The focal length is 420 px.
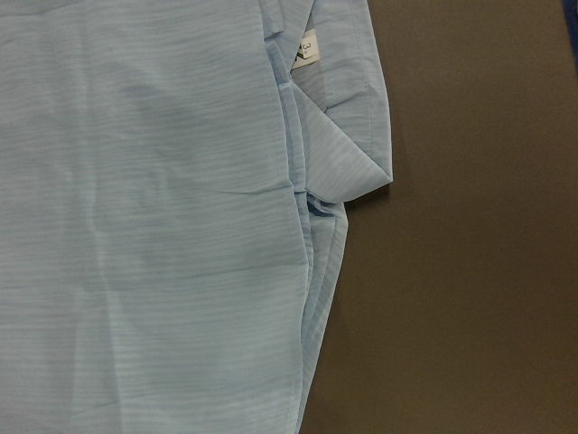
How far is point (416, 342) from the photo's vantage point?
276 mm

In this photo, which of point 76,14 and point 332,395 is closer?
point 332,395

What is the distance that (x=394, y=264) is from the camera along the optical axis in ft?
0.93

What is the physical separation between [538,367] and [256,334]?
0.18 metres

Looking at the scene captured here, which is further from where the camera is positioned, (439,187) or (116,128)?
(116,128)

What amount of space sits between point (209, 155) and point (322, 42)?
11.8 cm

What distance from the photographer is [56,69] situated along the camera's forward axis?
1.121 feet

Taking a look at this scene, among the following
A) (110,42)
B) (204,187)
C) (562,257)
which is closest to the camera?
(562,257)

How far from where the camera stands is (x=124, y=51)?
331 millimetres

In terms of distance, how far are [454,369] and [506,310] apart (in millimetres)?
50

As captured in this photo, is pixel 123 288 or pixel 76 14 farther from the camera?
pixel 76 14

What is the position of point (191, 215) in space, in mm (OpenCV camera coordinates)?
(-73, 0, 312)

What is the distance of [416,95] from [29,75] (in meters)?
0.31

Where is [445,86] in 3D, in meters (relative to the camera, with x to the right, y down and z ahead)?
(0.107, -0.089, 0.289)

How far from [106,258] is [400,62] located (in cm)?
26.2

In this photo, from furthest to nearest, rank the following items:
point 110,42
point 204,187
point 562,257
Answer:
point 110,42 > point 204,187 > point 562,257

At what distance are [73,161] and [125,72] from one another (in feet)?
0.27

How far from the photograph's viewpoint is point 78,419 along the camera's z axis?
12.13 inches

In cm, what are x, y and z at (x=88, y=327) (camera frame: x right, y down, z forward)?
(-15.3, 8.5, 31.7)

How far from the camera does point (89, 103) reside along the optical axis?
0.33 meters

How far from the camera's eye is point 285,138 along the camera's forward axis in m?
0.30

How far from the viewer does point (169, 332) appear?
30.7 cm

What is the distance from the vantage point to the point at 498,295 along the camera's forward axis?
270mm
